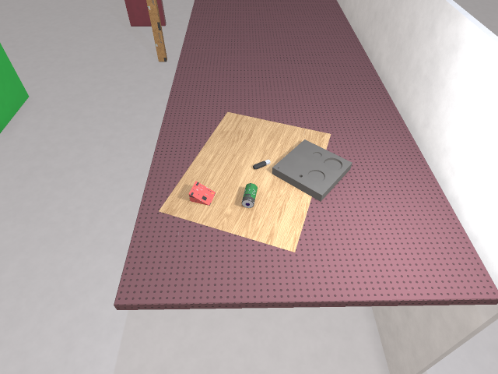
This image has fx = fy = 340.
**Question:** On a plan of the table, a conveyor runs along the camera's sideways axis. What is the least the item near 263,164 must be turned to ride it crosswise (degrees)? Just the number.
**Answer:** 59

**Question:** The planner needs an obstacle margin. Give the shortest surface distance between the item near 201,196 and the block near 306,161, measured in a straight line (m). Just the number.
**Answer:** 0.174

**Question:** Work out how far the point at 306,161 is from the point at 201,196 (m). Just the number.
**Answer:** 0.318

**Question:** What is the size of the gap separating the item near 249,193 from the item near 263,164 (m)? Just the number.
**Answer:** 0.083

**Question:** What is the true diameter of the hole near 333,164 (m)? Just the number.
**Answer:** 0.053

